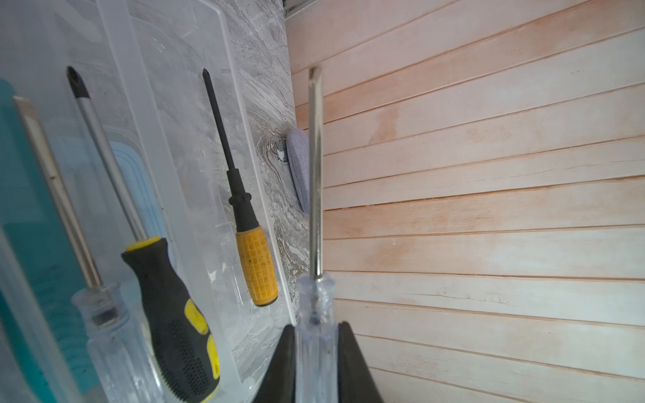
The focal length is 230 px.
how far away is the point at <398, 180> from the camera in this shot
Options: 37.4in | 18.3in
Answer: 18.3in
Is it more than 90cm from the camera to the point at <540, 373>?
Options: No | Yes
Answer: No
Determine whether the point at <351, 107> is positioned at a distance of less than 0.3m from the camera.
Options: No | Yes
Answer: No
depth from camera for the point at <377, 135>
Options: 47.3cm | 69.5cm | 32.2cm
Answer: 47.3cm
